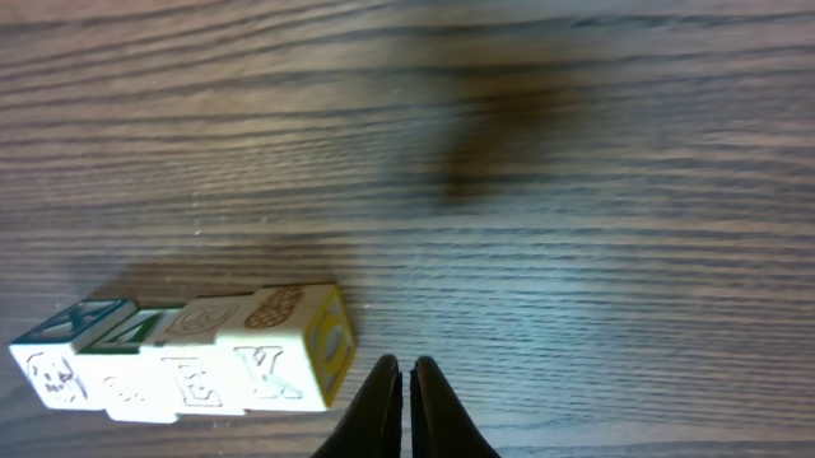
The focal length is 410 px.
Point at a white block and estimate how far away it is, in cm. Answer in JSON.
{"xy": [287, 336], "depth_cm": 11.8}
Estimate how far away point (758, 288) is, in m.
0.11
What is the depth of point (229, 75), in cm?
12.1
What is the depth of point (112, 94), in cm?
13.2
